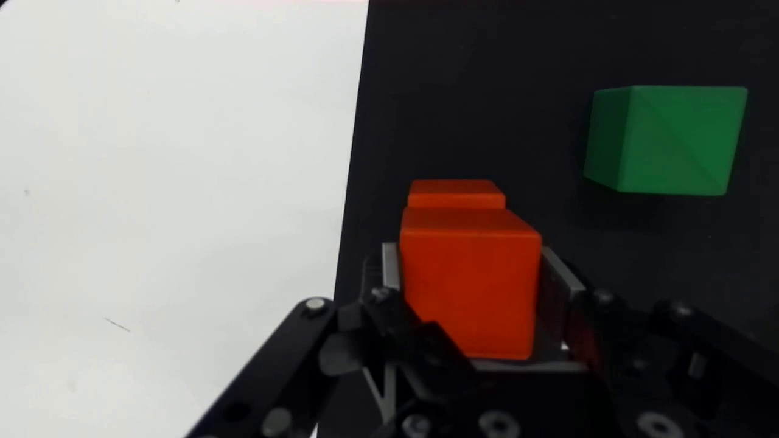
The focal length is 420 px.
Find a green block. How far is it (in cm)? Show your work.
Position in the image: (664, 128)
Edge pixels: (663, 194), (666, 86)
Apparent span = √((666 - 663)² + (194 - 86)²) = 108 px
Real span ≈ 5.0 cm
Depth = focal length · real span / apparent span = 420 · 5.0 / 108 = 19.4 cm
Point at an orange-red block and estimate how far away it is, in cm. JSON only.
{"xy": [469, 245], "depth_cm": 15.5}
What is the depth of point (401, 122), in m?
0.257
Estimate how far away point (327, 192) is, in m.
0.274
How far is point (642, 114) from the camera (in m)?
0.194
